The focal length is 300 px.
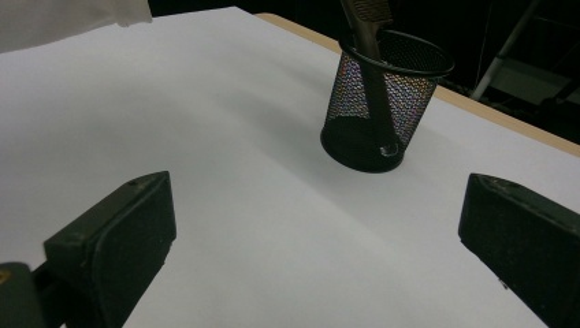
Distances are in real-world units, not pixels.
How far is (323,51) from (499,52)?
4.242ft

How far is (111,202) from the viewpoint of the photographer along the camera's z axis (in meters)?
0.067

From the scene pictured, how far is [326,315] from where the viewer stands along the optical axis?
0.564 feet

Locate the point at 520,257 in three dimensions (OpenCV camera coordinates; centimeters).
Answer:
(5.4, 2.2, 6.8)

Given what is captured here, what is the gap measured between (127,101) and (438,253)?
313mm

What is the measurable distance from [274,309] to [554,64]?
1856 mm

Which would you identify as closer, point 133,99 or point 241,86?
point 133,99

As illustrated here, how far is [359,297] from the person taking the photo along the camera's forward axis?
0.182 metres

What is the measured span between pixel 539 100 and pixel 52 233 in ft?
5.765

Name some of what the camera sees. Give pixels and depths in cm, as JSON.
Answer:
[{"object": "comb", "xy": [367, 70], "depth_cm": 21.3}]

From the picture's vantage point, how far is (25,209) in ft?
0.647

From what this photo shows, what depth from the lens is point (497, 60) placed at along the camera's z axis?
1.356 meters

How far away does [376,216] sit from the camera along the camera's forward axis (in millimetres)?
232

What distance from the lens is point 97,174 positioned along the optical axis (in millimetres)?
227

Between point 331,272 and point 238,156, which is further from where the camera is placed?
point 238,156

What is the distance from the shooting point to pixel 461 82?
67.49 inches

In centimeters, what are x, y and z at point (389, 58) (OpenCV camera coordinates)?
(8.8, -9.3, 26.2)

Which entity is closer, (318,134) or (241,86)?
(318,134)
